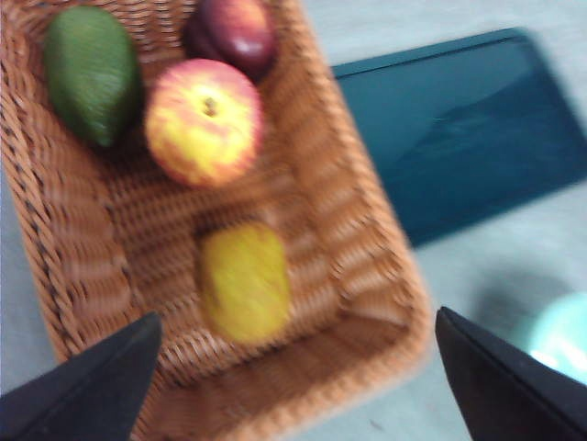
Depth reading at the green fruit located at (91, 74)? Maybe 23.9 cm.
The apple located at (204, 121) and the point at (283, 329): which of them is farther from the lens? The point at (283, 329) is the farther one.
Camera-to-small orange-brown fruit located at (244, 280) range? About 23.2 cm from the camera.
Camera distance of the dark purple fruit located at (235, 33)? 25.8 cm or so.
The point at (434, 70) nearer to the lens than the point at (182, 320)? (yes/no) no
